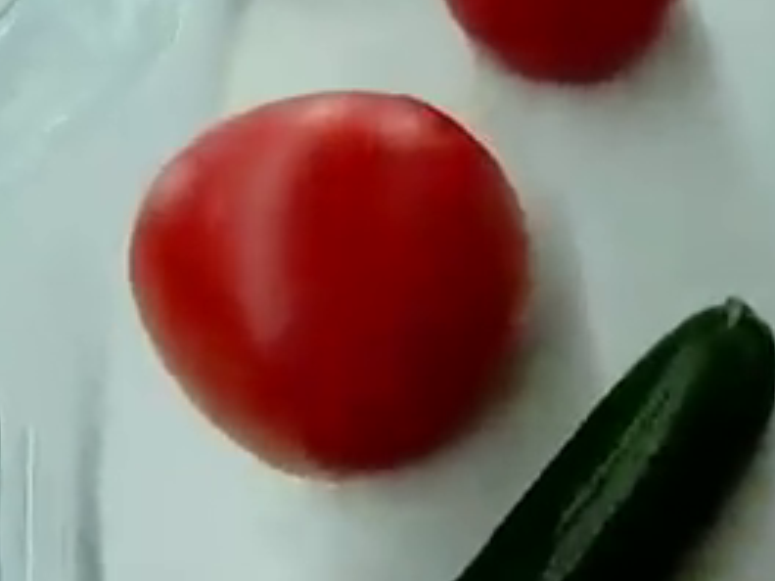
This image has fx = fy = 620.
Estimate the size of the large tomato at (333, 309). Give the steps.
True size ≈ 6.3 cm
Edges: (314, 94), (348, 477)
Size in pixels = √((348 - 314)² + (477 - 94)²) = 385 px
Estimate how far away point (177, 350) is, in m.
0.089
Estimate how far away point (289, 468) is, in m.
0.103
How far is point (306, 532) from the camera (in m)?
0.133
